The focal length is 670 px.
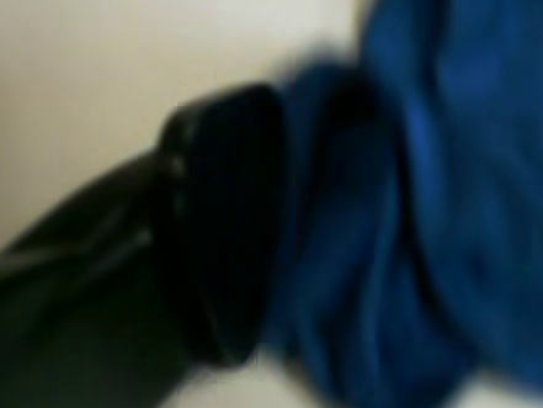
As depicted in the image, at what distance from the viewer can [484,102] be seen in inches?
7.25

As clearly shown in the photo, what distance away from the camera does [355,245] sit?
0.594 feet

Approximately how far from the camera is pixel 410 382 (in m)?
0.175

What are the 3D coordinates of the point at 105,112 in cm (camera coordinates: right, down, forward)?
(-4.2, -2.5, 19.8)

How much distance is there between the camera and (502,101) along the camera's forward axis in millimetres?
184

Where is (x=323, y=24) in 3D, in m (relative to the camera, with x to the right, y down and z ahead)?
(0.015, -0.053, 0.197)

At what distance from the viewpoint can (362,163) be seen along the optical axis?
186mm

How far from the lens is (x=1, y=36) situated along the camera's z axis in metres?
0.205

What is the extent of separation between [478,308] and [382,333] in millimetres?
26

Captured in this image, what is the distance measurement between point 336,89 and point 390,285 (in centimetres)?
5.7

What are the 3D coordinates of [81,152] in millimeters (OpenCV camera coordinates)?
(-47, -14, 196)

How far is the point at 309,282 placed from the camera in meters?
0.182

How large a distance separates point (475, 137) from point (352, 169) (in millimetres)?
36

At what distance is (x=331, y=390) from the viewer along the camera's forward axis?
0.581 ft

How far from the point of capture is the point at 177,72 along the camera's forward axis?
0.198 m
